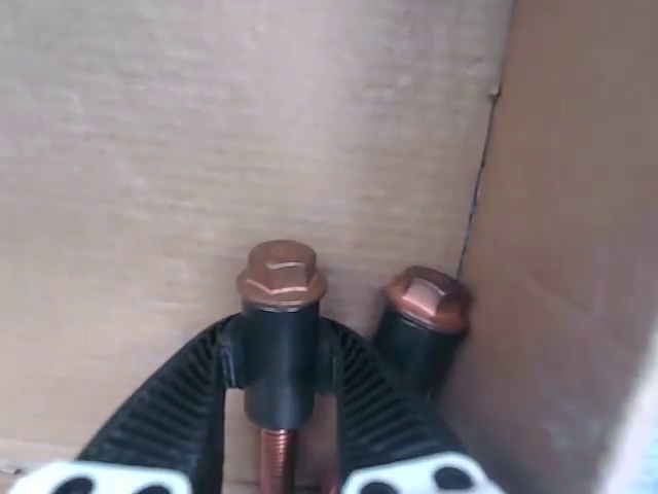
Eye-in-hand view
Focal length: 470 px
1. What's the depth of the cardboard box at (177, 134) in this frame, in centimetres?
~11.6cm
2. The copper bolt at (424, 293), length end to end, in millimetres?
~20mm
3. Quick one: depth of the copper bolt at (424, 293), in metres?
~0.111m
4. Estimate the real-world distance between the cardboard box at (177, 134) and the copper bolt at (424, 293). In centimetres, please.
~7.2cm
